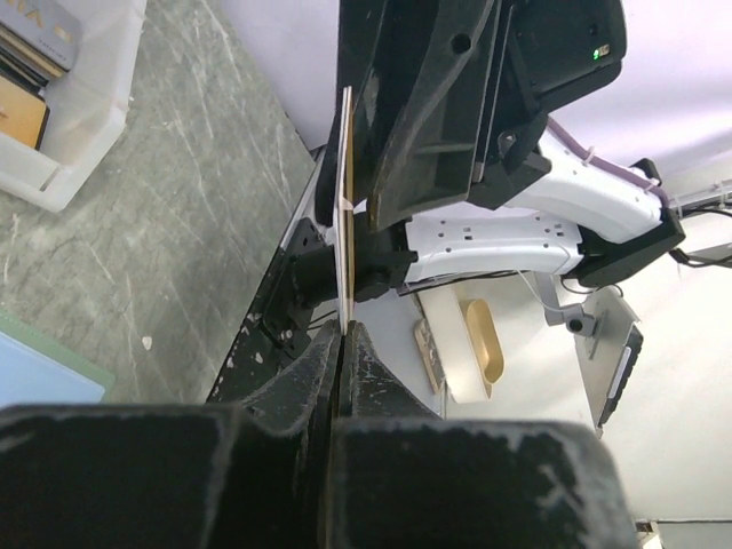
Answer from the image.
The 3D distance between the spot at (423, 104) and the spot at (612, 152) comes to 68.2 cm.
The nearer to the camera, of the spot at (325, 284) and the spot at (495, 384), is the spot at (325, 284).
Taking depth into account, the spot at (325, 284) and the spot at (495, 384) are 82.7 cm apart.
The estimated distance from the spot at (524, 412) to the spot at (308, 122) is 94.0 cm.
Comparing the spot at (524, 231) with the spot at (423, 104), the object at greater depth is the spot at (524, 231).
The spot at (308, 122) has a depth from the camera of 72.5 cm.
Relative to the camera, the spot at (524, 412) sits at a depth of 120.6 cm.
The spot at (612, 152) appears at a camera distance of 71.2 cm.
